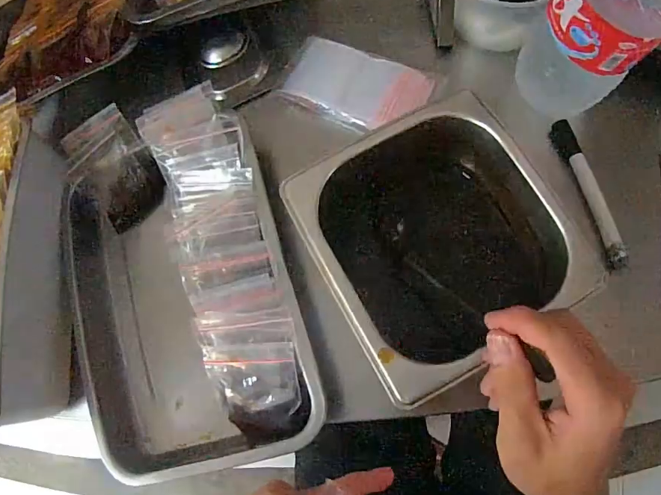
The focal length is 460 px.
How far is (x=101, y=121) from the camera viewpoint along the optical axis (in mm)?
378

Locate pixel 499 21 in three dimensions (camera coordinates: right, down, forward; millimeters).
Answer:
(163, -226, 394)

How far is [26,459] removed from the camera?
139.1cm

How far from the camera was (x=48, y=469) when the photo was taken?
1397 millimetres

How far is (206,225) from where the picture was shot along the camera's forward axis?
37.2 cm

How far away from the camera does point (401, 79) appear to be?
429 mm

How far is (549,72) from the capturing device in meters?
0.38

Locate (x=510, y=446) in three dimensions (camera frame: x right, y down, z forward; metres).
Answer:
(0.095, 0.105, 0.214)

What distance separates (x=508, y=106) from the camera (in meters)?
0.45

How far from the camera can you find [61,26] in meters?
0.43

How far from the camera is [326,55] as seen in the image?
1.460ft
